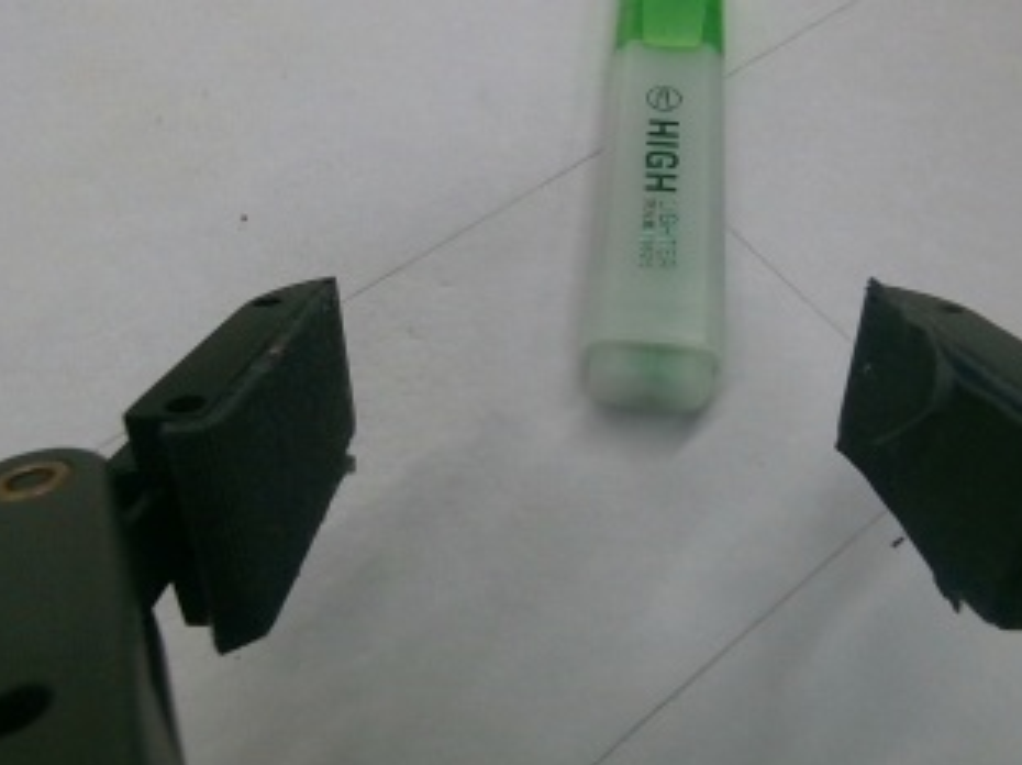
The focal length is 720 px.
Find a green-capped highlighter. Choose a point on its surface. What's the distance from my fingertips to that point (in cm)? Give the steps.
Where the fingertips would meet: at (582, 365), depth ~ 10.8 cm
Green-capped highlighter: at (654, 314), depth ~ 12.1 cm
Ahead = object depth - fingertip depth = 12.1 - 10.8 = 1.3 cm
Right of the fingertips ~ 1.3 cm
Down from the fingertips ~ -0.9 cm
Total distance = sqrt(ahead**2 + right**2 + down**2) = sqrt(1.3**2 + 1.3**2 + (-0.9)**2) = 2.0 cm
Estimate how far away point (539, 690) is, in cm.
11.0
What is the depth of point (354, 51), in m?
0.171
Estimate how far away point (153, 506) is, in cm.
7.3
